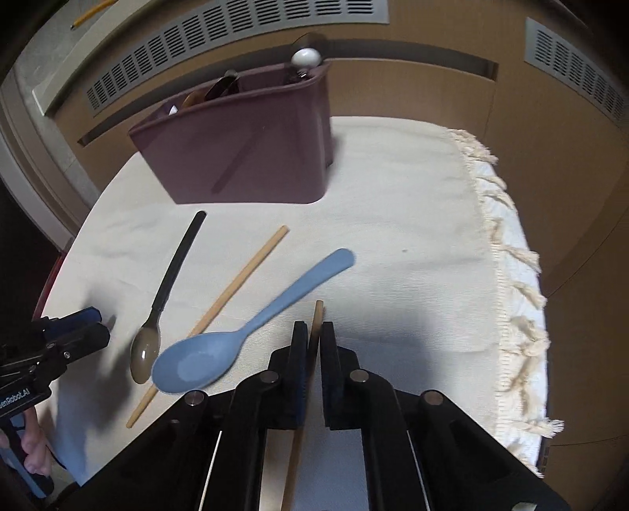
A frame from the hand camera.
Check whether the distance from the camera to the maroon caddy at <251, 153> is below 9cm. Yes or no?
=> no
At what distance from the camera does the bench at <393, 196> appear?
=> 19.4cm
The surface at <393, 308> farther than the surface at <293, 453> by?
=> 3.7cm
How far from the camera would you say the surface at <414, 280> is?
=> 14.9cm
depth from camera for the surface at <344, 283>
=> 15.8cm
